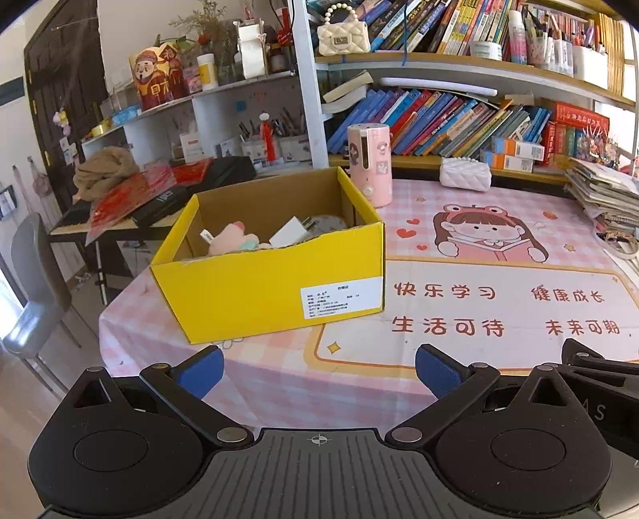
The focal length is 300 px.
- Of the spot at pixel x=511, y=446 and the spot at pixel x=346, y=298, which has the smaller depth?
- The spot at pixel x=511, y=446, by the look of it.
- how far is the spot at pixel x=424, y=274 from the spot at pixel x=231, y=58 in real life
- That's roughly 875 millimetres.
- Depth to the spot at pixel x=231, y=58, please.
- Its depth is about 728 millimetres.
